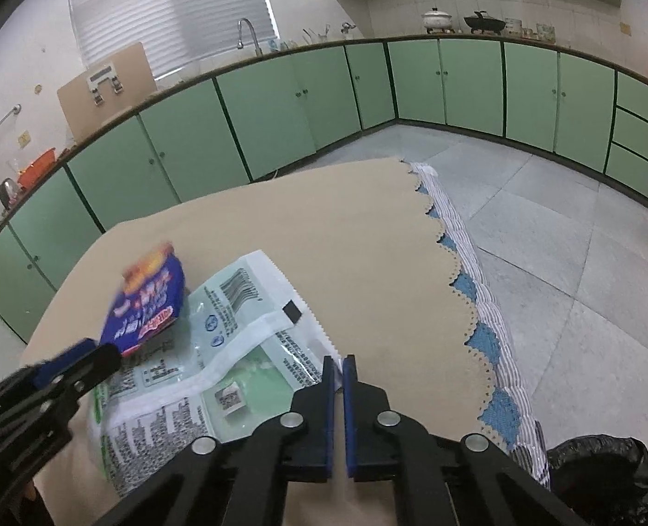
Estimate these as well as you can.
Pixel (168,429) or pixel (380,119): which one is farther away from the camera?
pixel (380,119)
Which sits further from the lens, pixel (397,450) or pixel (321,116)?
pixel (321,116)
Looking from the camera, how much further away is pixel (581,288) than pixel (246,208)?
approximately 34.9 centimeters
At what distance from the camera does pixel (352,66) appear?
approximately 168.5 centimeters
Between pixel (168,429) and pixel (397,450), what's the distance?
approximately 12.2 centimeters
